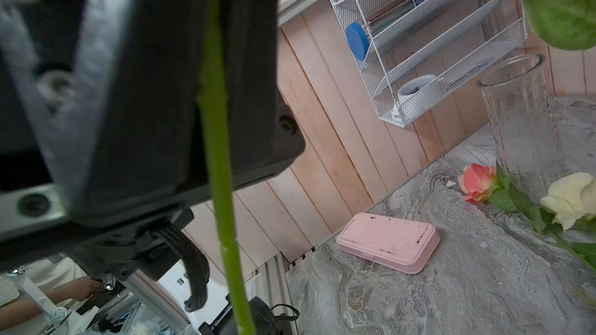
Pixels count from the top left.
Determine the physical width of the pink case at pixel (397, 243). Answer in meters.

0.095

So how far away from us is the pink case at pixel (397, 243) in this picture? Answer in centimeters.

49.0

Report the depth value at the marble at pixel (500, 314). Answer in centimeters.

34.4

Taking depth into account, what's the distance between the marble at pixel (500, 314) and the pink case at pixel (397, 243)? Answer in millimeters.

181

